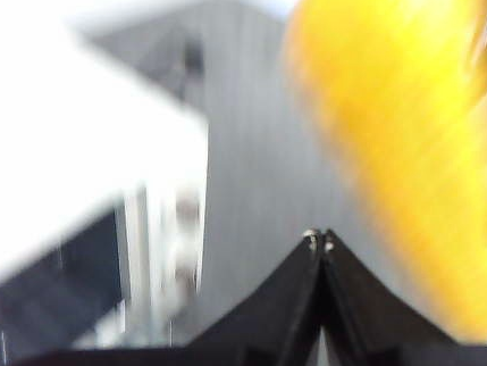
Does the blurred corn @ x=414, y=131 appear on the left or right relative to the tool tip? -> right
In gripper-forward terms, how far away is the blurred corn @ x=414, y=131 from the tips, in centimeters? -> 1.7 cm
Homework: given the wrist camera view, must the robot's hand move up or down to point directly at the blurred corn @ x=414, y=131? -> up
